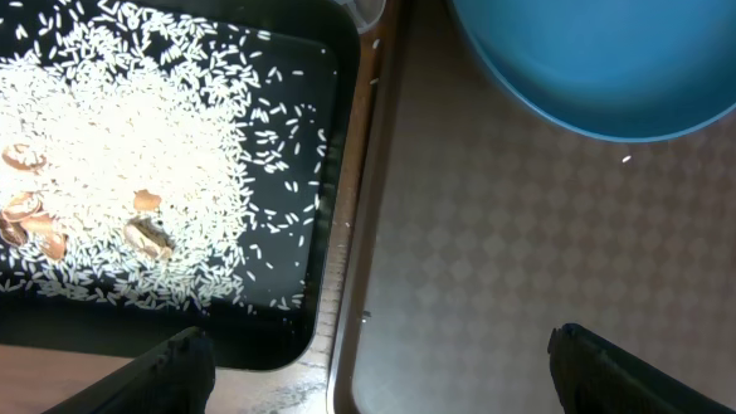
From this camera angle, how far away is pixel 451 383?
0.839ft

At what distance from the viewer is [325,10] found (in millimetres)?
202

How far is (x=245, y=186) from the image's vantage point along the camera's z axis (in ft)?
0.776

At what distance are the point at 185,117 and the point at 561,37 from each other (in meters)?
0.227

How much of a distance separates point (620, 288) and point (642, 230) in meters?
0.040

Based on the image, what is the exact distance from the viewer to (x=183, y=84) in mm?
229

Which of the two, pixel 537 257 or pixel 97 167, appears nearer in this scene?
pixel 97 167

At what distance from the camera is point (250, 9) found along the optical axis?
0.216m

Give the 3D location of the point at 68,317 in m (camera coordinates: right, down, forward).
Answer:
(-0.165, 0.061, 0.228)

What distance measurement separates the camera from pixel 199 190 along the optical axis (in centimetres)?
23.4

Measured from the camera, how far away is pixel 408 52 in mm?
238

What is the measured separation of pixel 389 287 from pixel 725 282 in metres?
0.228

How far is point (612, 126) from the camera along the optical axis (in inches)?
8.61

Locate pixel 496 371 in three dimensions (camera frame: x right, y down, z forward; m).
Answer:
(0.082, 0.105, 0.258)

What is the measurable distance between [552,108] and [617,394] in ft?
0.644

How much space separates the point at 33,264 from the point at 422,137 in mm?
230

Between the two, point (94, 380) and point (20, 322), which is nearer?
point (20, 322)

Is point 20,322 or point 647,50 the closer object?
point 20,322

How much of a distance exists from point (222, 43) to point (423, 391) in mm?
239

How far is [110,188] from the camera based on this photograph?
0.755 ft

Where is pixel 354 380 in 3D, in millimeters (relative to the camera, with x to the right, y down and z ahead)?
(-8, 106, 250)
